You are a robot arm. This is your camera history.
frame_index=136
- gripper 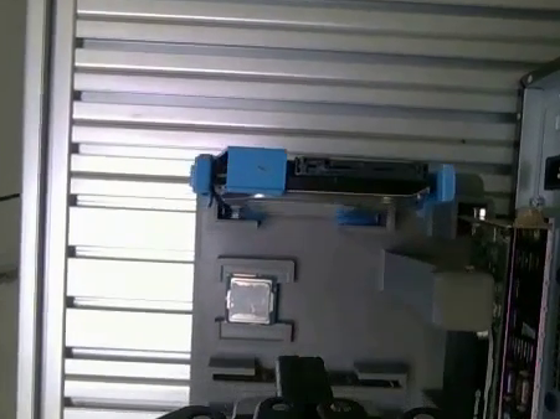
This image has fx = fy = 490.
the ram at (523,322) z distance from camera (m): 0.35
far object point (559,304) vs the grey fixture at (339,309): grey fixture at (339,309)
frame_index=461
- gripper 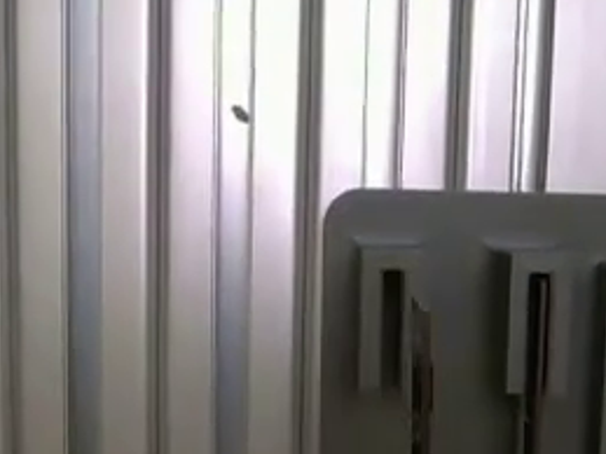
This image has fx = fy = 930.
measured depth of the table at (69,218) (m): 0.25
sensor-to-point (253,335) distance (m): 0.25
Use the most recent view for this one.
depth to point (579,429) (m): 0.24
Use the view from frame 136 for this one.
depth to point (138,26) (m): 0.37
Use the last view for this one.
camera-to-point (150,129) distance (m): 0.25
